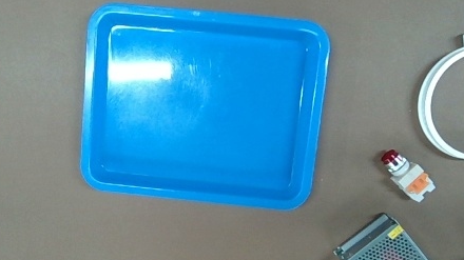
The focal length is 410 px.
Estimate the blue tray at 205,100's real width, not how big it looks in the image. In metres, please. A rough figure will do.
Approximately 0.33 m.
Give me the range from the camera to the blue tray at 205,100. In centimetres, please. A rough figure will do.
Approximately 60 cm.
